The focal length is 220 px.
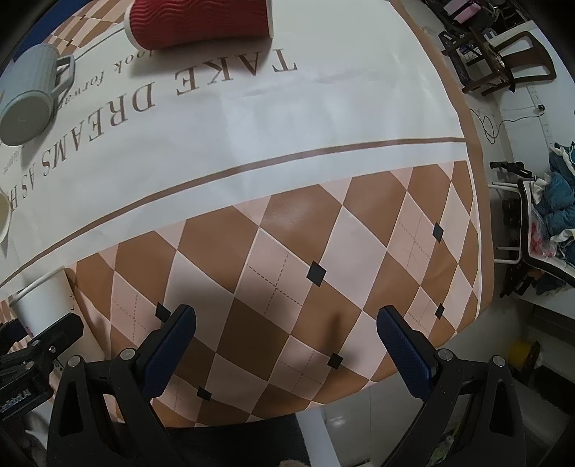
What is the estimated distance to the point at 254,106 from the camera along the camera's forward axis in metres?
0.109

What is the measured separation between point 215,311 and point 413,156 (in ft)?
0.543

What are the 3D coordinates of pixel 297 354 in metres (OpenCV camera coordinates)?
(0.009, 0.073, 0.135)

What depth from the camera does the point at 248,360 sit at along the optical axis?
0.430 feet

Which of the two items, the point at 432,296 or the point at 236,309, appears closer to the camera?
the point at 236,309

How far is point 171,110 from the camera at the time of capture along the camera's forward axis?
10.2cm

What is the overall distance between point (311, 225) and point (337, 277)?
0.036m

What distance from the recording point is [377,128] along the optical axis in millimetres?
121

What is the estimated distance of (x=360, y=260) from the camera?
132 millimetres

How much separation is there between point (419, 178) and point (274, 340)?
5.80 inches

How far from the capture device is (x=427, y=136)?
0.419 feet

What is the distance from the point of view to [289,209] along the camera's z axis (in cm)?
12.2

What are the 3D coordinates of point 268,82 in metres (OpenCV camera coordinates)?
(-0.009, -0.096, 0.108)

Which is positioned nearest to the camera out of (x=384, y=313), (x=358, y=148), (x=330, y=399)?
(x=384, y=313)

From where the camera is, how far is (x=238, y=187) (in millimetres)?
115

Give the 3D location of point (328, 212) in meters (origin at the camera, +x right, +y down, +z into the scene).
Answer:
(0.026, -0.018, 0.125)

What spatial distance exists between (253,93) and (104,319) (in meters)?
0.178

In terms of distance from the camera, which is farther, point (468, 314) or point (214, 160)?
point (468, 314)

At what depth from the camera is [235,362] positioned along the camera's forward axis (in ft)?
0.427

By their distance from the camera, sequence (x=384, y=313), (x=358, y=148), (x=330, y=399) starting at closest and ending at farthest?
(x=384, y=313) → (x=358, y=148) → (x=330, y=399)

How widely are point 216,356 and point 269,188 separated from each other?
0.110 meters

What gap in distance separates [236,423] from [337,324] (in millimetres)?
124
